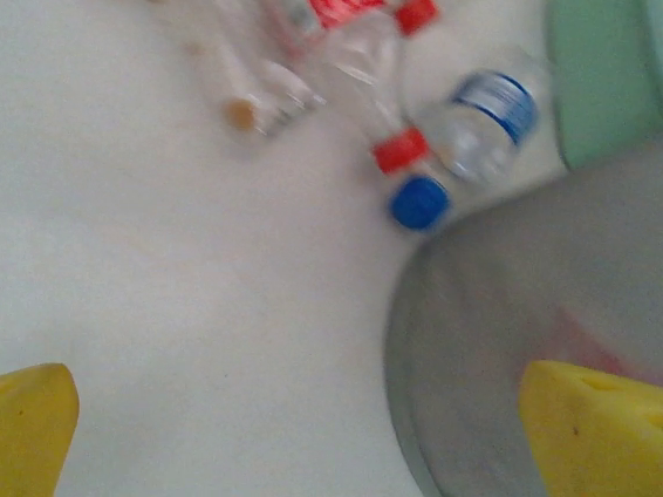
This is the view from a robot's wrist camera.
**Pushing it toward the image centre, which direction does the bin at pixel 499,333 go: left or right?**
left

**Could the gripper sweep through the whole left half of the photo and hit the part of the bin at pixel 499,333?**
no

